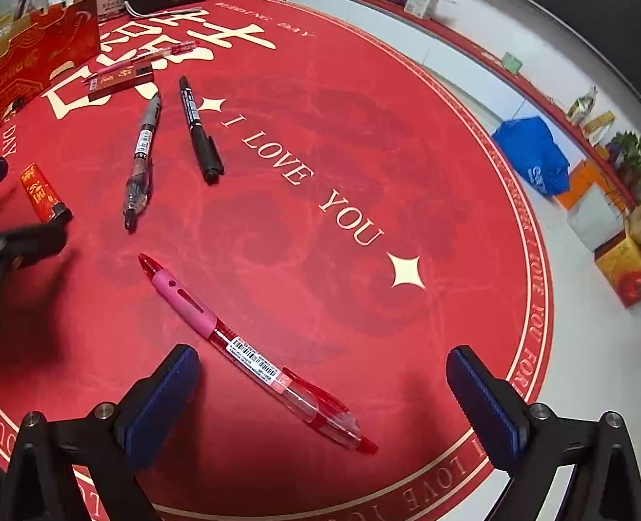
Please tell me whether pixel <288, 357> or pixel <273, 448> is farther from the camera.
pixel <288, 357>
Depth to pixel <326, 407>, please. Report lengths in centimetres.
roughly 11.4cm
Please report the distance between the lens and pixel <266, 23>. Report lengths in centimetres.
roughly 33.7cm
